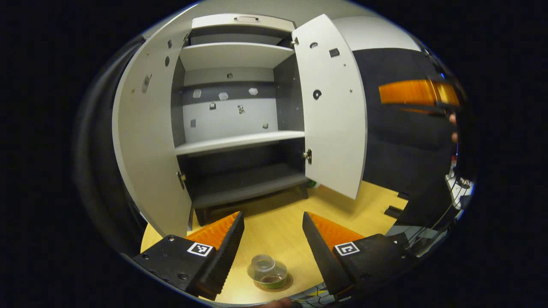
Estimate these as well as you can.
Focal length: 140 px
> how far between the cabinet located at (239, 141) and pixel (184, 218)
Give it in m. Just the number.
0.296
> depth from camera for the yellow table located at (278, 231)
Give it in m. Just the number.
0.392
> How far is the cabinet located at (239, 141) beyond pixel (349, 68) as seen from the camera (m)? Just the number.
0.154
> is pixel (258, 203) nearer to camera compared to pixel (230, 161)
yes
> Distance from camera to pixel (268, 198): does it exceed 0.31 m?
yes
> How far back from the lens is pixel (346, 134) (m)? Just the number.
0.324
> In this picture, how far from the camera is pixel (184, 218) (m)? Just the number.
0.258
